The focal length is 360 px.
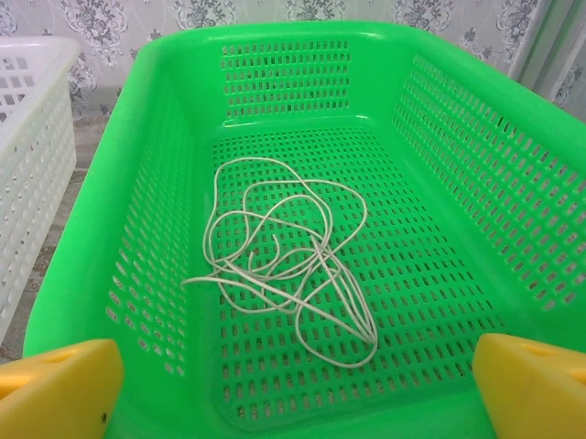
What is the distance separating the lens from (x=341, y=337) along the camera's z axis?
0.669 feet

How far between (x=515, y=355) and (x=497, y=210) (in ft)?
0.560

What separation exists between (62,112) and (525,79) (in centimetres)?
48.1

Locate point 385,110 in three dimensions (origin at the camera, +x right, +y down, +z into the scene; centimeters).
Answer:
(8.5, -10.2, 33.2)

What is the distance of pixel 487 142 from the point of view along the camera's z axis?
226mm

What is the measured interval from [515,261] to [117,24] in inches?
16.95

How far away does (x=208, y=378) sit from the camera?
185 mm

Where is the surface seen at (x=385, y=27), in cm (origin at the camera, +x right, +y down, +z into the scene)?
(7.5, -15.8, 29.2)

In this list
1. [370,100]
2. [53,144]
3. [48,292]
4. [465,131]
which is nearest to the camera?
[48,292]

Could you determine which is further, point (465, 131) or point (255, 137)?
point (255, 137)

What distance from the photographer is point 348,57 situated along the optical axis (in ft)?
1.010

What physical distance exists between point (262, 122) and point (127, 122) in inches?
6.16

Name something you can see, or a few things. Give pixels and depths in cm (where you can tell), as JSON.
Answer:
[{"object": "pale cable", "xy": [279, 244]}, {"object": "green basket", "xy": [92, 219], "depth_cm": 14.4}]

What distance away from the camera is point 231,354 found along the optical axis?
0.195 metres

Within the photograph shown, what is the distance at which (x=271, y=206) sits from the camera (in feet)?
0.911

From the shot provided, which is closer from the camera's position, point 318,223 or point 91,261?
point 91,261

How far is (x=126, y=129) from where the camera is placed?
0.196 meters

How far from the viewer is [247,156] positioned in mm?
314
